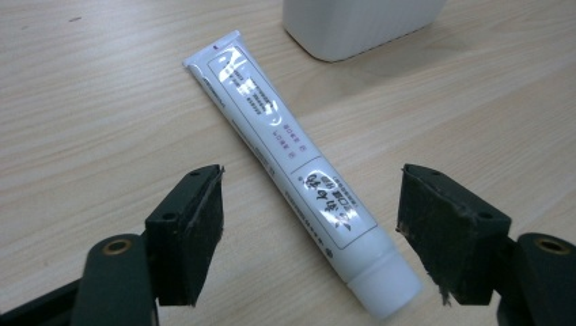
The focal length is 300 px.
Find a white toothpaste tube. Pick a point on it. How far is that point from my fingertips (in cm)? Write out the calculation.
Where the fingertips would meet: at (313, 182), depth ~ 11.4 cm
White toothpaste tube: at (355, 243), depth ~ 13.2 cm
Ahead = object depth - fingertip depth = 13.2 - 11.4 = 1.8 cm
Right of the fingertips ~ 2.0 cm
Down from the fingertips ~ 2.9 cm
Total distance = sqrt(ahead**2 + right**2 + down**2) = sqrt(1.8**2 + 2.0**2 + 2.9**2) = 4.0 cm
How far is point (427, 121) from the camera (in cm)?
21.3
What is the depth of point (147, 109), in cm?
19.0
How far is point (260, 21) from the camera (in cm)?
25.1
